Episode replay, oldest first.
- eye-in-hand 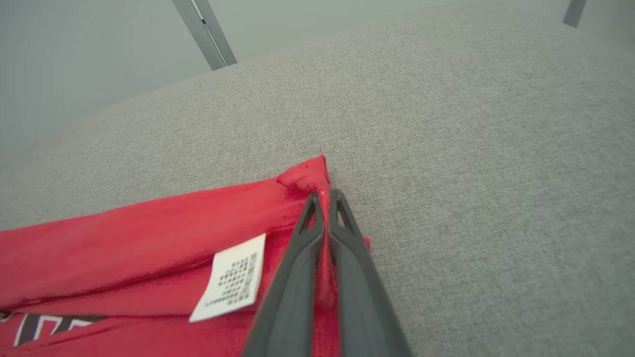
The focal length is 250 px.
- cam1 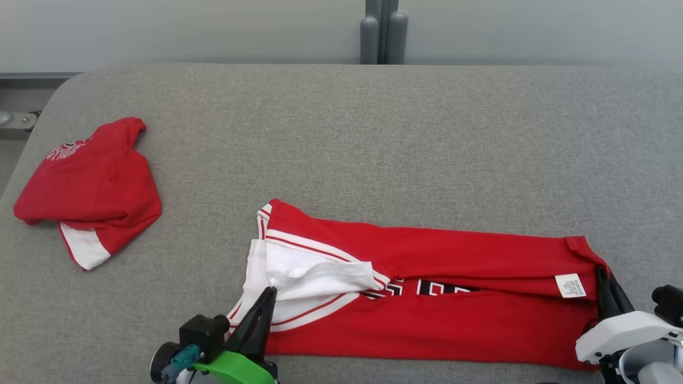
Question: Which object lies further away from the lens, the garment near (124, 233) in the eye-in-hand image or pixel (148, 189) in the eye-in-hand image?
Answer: pixel (148, 189) in the eye-in-hand image

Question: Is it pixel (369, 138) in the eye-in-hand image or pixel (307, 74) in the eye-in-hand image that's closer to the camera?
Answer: pixel (369, 138) in the eye-in-hand image

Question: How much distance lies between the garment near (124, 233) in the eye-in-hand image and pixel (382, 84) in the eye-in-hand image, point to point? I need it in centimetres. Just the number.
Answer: 22.4

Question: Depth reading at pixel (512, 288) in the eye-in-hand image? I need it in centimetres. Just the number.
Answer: 10.5

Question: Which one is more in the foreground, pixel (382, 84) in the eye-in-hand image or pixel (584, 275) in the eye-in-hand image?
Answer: pixel (584, 275) in the eye-in-hand image

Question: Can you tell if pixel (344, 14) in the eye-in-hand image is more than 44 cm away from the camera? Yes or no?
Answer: yes

